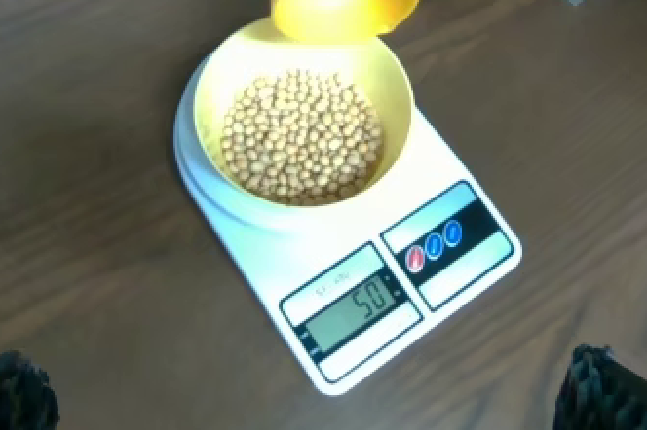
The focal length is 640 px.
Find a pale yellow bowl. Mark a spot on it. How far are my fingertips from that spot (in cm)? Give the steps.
Where the fingertips would meet: pixel (305, 394), depth ≈ 9.5 cm
Pale yellow bowl: pixel (256, 53), depth ≈ 37.7 cm
Forward = object depth − fingertip depth = 37.7 − 9.5 = 28.2 cm
Right of the fingertips ≈ -3.2 cm
Down from the fingertips ≈ -10.3 cm
Distance = √(forward² + right² + down²) = √(28.2² + (-3.2)² + (-10.3)²) = 30.2 cm
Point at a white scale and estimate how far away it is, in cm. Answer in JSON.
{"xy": [365, 283], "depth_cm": 37.4}
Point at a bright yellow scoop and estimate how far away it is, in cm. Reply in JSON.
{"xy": [326, 12], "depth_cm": 28.3}
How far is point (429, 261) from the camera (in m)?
0.383
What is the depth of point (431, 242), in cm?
38.6
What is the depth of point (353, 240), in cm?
38.1
